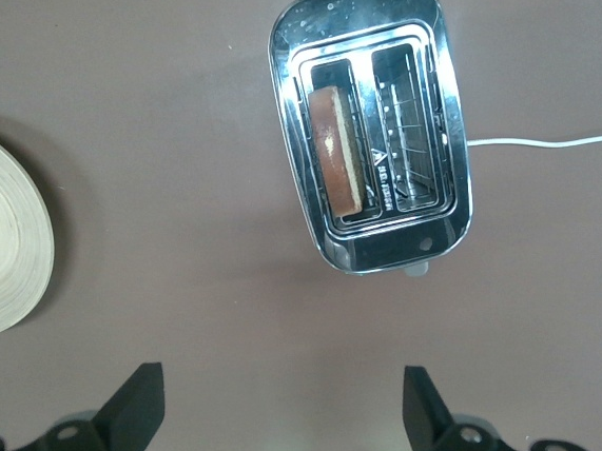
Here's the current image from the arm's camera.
Input: Need the closer of the bread and the point at (601,199) to the camera. Use a full sentence.
Output: Between the bread and the point at (601,199), the one that comes first in depth is the bread.
Input: Is a chrome-topped toaster visible? Yes or no?
Output: yes
